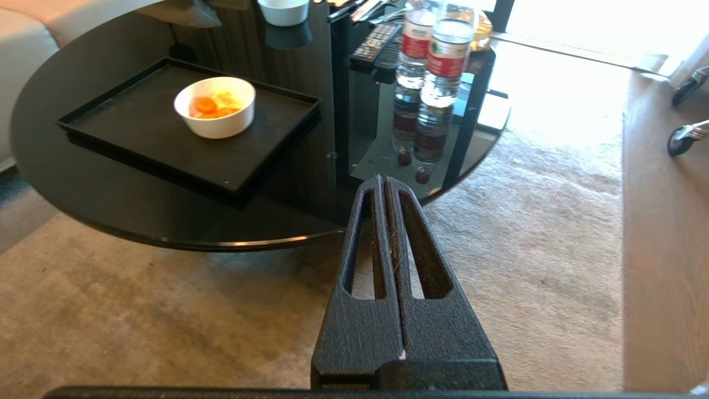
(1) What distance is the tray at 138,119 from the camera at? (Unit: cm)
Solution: 58.5
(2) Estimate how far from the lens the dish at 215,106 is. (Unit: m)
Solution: 0.589
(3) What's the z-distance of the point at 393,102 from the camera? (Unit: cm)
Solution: 63.7
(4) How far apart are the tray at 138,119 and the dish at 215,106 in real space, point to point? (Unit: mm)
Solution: 128
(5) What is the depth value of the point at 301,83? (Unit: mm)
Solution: 667
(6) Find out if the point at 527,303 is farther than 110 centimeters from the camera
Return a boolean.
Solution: False
